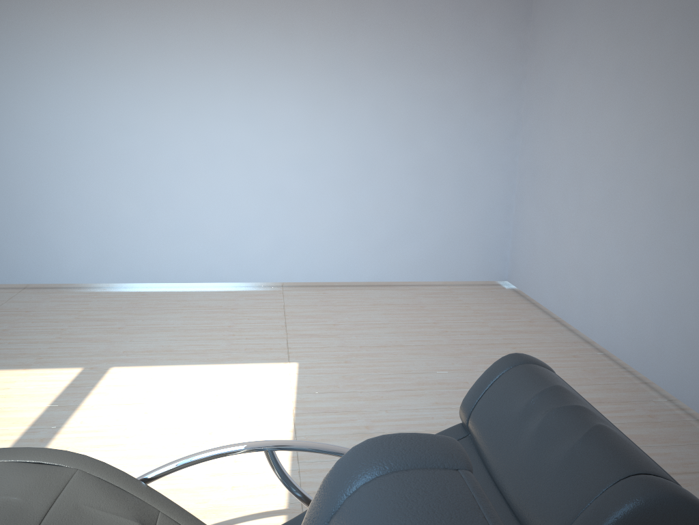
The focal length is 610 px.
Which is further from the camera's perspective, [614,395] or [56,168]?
[56,168]

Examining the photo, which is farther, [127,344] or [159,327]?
[159,327]

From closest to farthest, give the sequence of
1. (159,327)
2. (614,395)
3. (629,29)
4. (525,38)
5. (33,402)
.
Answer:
(33,402)
(614,395)
(629,29)
(159,327)
(525,38)

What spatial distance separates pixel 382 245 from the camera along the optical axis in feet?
19.6

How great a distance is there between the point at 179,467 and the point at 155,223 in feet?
13.7

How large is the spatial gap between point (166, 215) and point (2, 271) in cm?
157

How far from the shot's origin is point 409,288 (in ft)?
19.7

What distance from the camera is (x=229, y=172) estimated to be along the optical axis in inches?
222

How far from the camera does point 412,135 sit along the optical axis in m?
5.77

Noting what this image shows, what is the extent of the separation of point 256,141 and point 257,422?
10.0 feet

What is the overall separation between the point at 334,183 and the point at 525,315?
2128 millimetres

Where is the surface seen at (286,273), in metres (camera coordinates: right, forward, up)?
(-0.62, 5.93, -0.11)

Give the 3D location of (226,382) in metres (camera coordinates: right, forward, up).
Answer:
(-0.77, 3.79, -0.75)

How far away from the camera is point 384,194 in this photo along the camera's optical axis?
5.87 metres

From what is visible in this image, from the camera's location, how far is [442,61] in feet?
18.5

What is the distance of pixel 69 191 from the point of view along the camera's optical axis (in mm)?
5480

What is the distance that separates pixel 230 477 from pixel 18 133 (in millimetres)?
4046

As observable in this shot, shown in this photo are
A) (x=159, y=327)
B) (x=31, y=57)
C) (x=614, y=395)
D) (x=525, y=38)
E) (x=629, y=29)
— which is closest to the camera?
(x=614, y=395)

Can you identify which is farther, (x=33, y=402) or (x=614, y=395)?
(x=614, y=395)

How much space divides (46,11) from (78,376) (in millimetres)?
3234

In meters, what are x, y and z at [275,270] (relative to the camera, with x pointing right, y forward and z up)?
(-0.72, 5.90, -0.08)

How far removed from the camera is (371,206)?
232 inches

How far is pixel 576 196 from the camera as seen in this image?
485 cm
